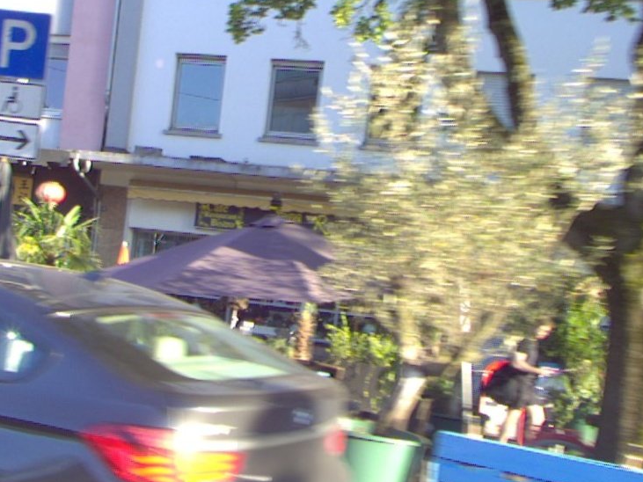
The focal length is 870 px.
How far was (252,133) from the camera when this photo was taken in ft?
56.4

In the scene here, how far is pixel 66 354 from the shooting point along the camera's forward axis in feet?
11.0

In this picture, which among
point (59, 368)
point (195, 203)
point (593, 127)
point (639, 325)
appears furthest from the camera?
point (195, 203)

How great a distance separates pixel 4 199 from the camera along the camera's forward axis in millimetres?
9642

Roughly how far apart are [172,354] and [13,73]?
15.0ft

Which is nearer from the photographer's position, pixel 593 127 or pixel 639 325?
pixel 593 127

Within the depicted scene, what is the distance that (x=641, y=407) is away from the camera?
5.71 meters

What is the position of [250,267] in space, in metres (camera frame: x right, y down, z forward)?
(-0.59, 0.21, 6.98)

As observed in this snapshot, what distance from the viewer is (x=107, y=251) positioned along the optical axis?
17319mm

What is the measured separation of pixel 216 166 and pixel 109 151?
2795 mm

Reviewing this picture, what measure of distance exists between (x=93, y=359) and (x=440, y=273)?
2.62 meters

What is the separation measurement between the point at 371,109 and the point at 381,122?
0.50 ft

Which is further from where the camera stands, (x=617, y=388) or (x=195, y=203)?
(x=195, y=203)

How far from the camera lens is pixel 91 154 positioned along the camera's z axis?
17.4 meters

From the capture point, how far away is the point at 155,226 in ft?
56.7

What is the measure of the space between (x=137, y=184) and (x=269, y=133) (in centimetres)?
275

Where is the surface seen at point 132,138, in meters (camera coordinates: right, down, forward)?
(-3.84, -1.98, 17.48)

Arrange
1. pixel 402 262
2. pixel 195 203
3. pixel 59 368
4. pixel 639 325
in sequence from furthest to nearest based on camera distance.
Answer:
1. pixel 195 203
2. pixel 639 325
3. pixel 402 262
4. pixel 59 368

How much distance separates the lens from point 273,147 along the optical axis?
674 inches

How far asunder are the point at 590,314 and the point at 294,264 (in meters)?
6.86

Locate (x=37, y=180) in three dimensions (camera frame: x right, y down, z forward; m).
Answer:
(-5.89, -1.20, 17.65)

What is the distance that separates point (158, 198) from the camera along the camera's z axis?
16.8 m
